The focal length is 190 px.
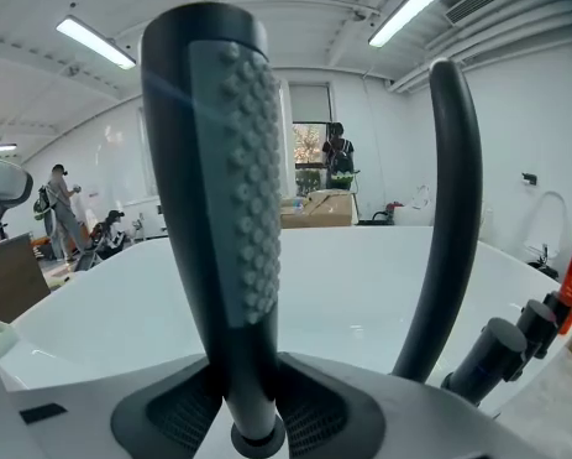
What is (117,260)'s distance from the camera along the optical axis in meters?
0.56

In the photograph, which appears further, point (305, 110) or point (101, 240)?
point (305, 110)

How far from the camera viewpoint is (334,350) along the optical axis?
2.652 ft

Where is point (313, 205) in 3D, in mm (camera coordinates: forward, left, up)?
(2472, -352, 303)

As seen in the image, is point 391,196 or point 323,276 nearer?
point 323,276

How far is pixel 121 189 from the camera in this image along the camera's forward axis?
11.625ft

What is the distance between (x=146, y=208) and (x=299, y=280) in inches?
148.41

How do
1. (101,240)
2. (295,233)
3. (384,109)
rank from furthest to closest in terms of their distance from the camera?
(384,109)
(101,240)
(295,233)

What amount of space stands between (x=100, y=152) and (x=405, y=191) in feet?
25.55

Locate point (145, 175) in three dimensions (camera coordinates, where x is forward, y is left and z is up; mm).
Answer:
(3639, 3248, 1424)

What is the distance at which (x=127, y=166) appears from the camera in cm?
347.9

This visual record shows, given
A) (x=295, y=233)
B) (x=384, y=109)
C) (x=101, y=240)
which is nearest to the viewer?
(x=295, y=233)

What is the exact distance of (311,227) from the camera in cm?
238.4

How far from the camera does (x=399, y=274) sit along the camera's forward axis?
3.027 ft

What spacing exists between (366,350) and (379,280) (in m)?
0.35

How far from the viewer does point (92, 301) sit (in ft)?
1.27

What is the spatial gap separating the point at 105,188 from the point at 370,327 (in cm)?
581.9

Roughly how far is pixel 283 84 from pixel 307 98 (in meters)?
0.62

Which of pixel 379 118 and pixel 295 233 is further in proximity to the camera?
pixel 379 118

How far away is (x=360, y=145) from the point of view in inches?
170.16

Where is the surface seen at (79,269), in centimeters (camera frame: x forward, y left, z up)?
(159.0, 283.3, -45.6)

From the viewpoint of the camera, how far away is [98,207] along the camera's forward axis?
318.9cm

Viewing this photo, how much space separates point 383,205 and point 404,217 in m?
0.88
